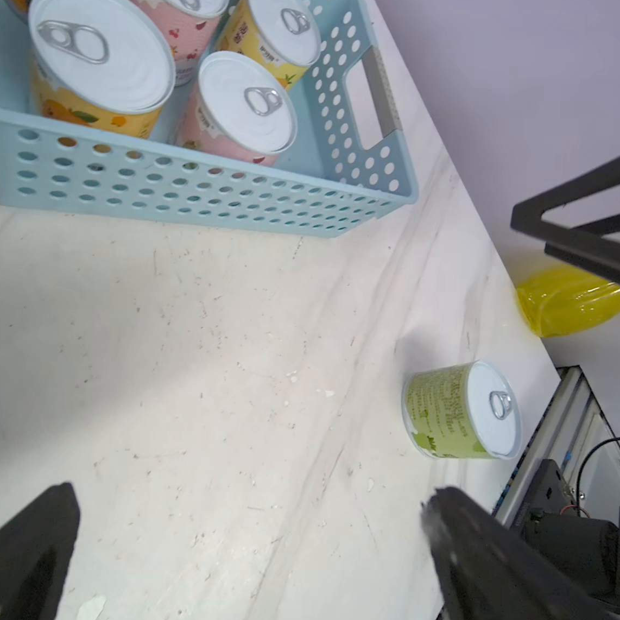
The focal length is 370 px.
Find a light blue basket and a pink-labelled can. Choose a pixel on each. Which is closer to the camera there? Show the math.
Light blue basket: pixel (115, 175), depth ≈ 19.4 cm
Pink-labelled can: pixel (239, 122), depth ≈ 23.7 cm
Depths: 19.4 < 23.7
Closer: light blue basket
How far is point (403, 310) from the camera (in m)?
0.378
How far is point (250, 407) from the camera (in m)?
0.255
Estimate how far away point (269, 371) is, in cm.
27.1
